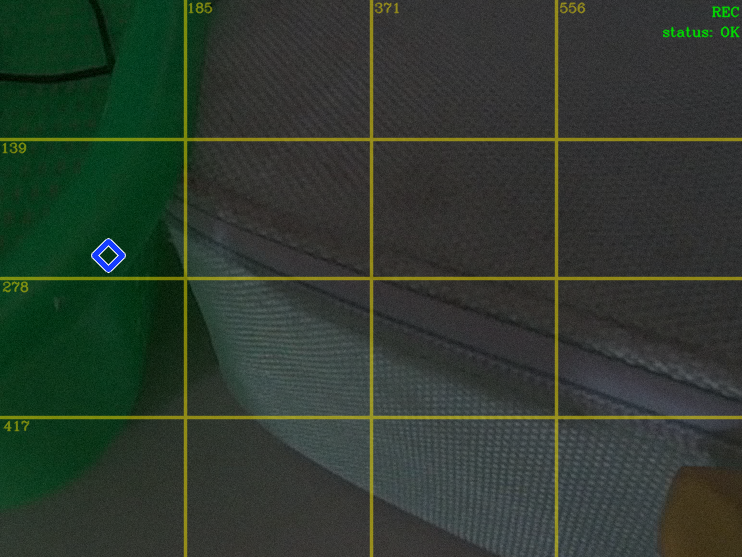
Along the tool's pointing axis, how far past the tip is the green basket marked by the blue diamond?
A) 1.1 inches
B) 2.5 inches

A) 1.1 inches

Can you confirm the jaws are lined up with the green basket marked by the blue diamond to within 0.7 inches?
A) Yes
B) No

B) No

